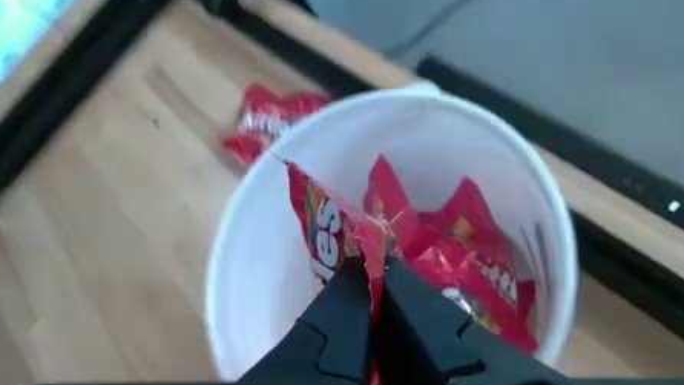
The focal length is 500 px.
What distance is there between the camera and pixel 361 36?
5.203 feet

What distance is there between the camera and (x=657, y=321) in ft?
0.80

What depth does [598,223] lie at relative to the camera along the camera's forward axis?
25.2 centimetres

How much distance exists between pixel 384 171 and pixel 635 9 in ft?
4.25

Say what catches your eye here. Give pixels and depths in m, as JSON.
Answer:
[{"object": "red candy", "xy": [327, 230], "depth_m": 0.118}, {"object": "white cup", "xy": [250, 246], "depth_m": 0.237}]

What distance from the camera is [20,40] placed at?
2.48 m

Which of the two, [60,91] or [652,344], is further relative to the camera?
[60,91]

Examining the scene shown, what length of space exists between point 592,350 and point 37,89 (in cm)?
57.6

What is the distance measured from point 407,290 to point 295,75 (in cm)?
33.9

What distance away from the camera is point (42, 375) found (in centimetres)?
39.4

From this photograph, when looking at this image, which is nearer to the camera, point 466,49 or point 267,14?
point 267,14

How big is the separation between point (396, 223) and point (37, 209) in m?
0.41

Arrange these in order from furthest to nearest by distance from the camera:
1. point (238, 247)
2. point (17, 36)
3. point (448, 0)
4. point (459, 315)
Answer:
point (17, 36), point (448, 0), point (238, 247), point (459, 315)

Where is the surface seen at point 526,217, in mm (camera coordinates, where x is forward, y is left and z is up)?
(191, -70, -9)

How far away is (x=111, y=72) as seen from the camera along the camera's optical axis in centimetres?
51.8

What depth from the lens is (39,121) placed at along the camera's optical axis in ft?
1.69

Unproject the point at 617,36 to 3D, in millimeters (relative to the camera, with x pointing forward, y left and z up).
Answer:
(1232, -675, 384)

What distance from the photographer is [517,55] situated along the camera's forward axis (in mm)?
1328
